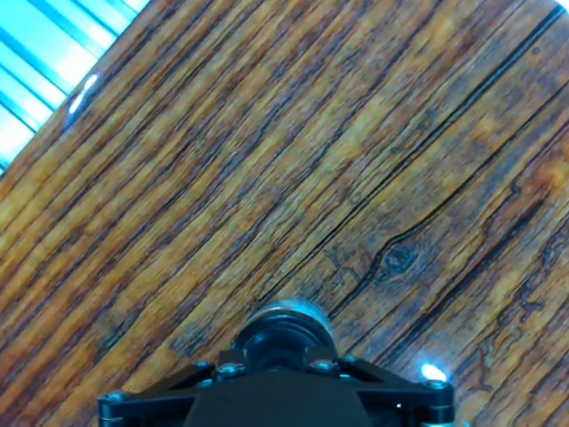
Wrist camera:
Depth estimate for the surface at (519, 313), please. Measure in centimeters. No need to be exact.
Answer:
41 centimeters
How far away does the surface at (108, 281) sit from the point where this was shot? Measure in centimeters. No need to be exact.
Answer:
43 centimeters
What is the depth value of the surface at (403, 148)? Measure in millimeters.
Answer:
421 millimeters
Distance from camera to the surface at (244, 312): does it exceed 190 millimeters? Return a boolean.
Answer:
true
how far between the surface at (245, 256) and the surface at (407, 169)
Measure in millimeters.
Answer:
144 millimeters
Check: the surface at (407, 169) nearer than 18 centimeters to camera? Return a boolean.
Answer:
false
